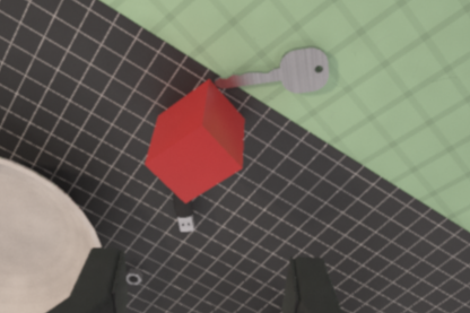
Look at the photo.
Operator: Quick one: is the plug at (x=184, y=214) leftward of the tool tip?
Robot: yes
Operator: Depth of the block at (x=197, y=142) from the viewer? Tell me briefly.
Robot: Its depth is about 0.257 metres.
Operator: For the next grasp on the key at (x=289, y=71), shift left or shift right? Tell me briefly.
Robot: Looks like right.
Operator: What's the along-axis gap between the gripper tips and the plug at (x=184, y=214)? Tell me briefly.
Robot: Estimated 0.149 metres.
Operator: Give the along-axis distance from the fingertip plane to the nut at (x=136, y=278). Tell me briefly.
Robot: The nut at (x=136, y=278): 0.162 metres.
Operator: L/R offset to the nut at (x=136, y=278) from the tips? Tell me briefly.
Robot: Should be 0.051 metres to the left.
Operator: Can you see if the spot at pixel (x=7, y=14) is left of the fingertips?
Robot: yes
